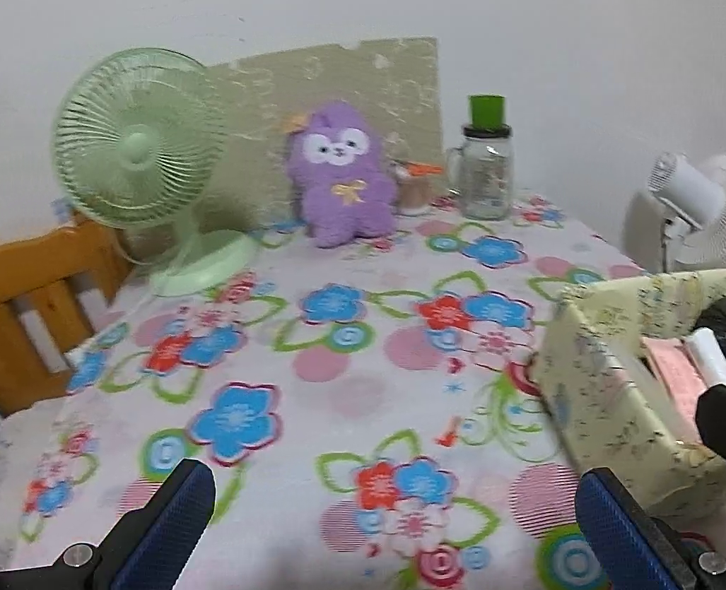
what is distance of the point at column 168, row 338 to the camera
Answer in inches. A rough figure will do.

18 inches

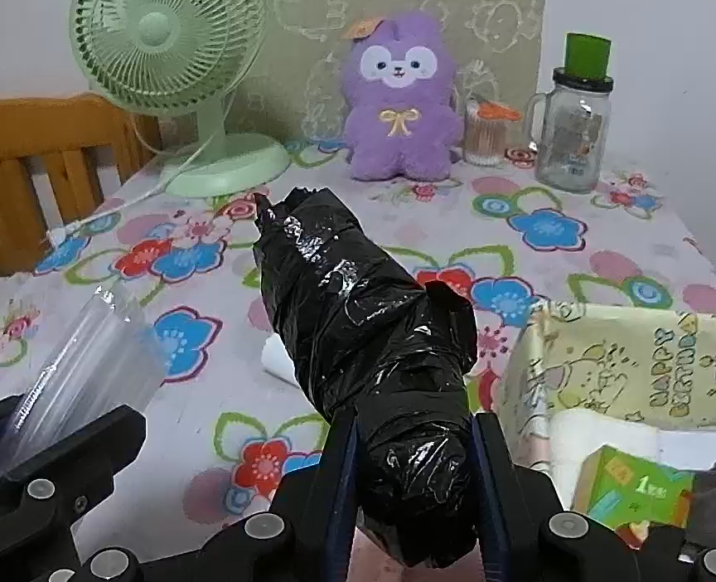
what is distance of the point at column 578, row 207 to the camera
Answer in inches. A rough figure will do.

21 inches

